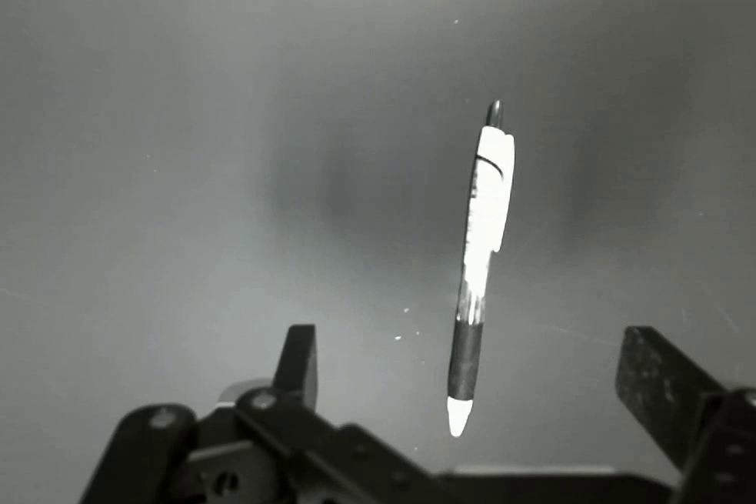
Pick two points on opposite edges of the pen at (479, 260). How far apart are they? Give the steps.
Actual span ≈ 14.2 cm
Opposite edges: (456, 437), (501, 103)
Span in pixels = √((501 − 456)² + (437 − 103)²) = 337 px
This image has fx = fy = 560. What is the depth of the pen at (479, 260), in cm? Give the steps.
Depth = focal length × actual span / span in pixels = 560 × 14.2 / 337 = 23.6 cm
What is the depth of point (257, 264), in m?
0.232
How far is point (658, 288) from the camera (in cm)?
23.2
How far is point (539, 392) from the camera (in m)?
0.248
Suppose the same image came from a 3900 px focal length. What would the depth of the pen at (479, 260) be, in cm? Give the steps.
Depth = focal length × actual span / span in pixels = 3900 × 14.2 / 337 = 164.3 cm
